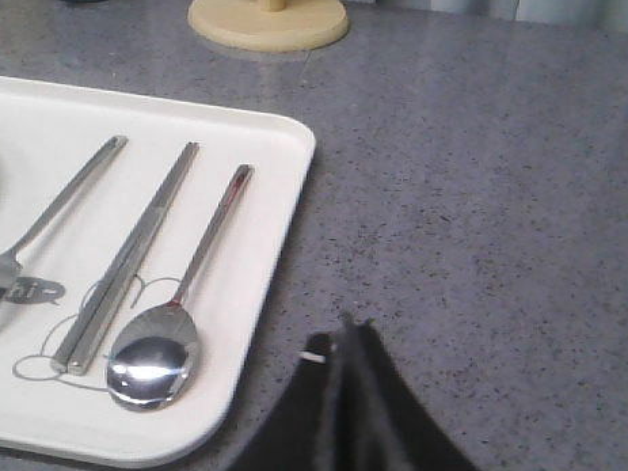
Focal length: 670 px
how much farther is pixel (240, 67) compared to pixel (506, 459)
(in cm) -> Close to 26.9cm.
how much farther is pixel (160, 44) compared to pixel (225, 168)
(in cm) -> Close to 14.6cm.
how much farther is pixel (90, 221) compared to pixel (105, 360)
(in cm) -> Close to 7.3cm.
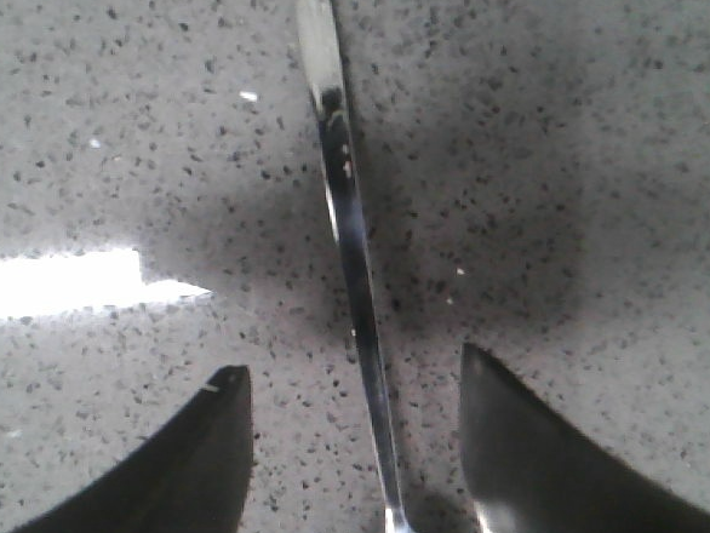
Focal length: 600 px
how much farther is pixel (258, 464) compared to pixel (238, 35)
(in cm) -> Close to 3.0cm.
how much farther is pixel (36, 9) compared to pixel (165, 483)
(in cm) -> Close to 5.8cm.
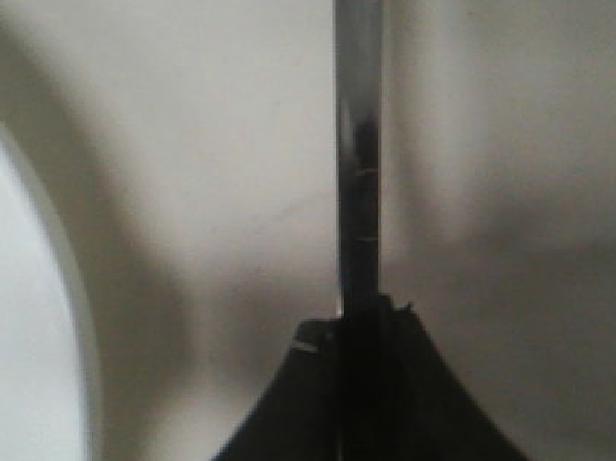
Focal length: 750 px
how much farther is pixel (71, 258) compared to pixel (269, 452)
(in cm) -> Close to 6.9cm.
